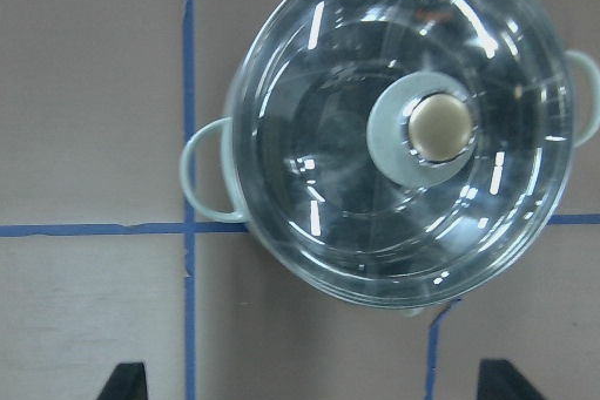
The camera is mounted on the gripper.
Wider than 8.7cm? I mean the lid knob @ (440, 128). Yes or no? no
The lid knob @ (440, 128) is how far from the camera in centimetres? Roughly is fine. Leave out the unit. 31
